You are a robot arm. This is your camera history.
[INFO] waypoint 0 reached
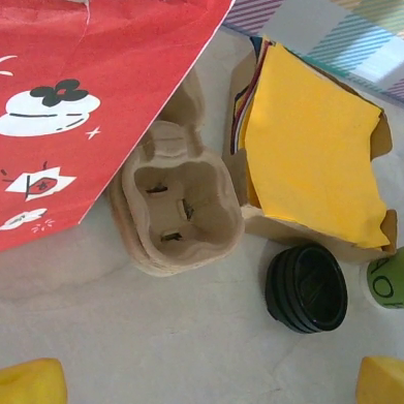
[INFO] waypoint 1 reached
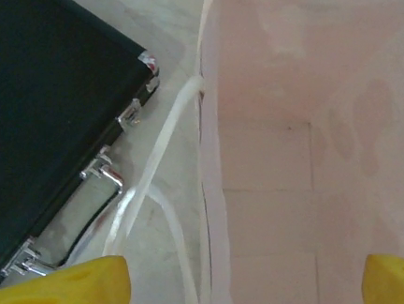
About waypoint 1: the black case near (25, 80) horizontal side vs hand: Left
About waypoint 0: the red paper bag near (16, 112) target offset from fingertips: Left 2.8 inches / up 1.8 inches / forward 3.3 inches
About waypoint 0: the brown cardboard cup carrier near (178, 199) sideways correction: Left 1.1 inches
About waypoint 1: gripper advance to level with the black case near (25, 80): 8.6 inches
